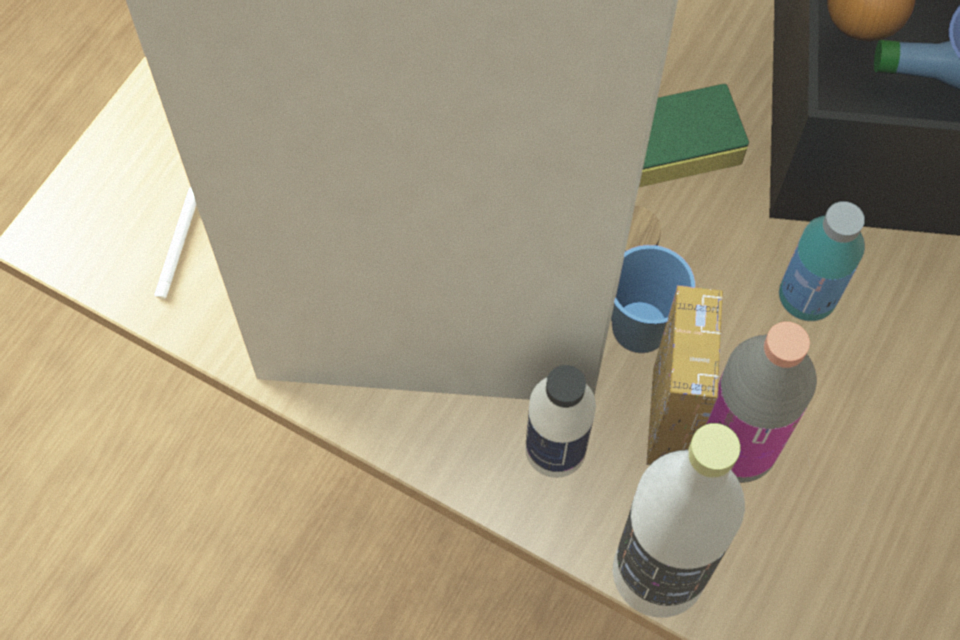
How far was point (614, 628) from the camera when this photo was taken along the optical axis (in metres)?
1.78

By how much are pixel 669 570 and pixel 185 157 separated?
0.45 m

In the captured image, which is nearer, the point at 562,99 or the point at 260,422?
the point at 562,99

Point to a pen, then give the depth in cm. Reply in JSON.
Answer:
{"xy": [176, 247], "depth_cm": 130.6}

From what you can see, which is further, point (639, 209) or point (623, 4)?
point (639, 209)

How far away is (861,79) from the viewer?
139.3 cm

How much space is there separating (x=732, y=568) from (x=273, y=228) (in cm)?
47.7

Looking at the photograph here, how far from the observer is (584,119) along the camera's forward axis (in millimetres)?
853

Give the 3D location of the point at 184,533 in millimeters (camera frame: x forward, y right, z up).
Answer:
(1826, -367, -265)

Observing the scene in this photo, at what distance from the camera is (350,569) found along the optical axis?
1.81m

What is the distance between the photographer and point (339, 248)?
1027 millimetres

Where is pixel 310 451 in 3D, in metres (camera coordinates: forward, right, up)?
(1.872, -0.216, -0.167)

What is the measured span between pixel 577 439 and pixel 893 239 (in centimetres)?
38.1

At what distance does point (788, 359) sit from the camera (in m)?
1.04

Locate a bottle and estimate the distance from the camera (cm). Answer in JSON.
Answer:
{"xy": [765, 396], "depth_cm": 108.0}

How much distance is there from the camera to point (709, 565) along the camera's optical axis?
105.2cm

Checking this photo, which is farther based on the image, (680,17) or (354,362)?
(680,17)

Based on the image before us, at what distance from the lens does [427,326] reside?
113.6cm

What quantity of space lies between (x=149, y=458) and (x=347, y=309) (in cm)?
83.4
